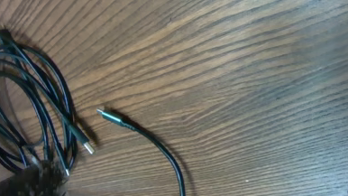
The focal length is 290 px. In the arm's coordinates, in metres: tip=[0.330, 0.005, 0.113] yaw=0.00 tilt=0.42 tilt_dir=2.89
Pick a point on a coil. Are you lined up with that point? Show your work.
Coil: at (14, 103)
Where the gripper would land: (280, 71)
Offset right in the picture ≈ -0.317 m
Offset up in the picture ≈ -0.089 m
Picture right, in the arm's axes = (cos(yaw), sin(yaw)) = (cos(0.00), sin(0.00)) = (1.000, 0.000)
Picture up, in the arm's axes = (-sin(yaw), cos(yaw)) = (0.000, 1.000)
Move = offset right * picture right + offset up * picture up = -0.317 * (1.000, 0.000) + (-0.089) * (0.000, 1.000) = (-0.317, -0.089) m
Goal = tip + move = (0.330, 0.005) + (-0.317, -0.089) = (0.013, -0.084) m
Distance to move = sqrt((-0.317)^2 + (-0.089)^2) = 0.329 m
Lined up (within 0.02 m)? 0.329 >= 0.02, so no
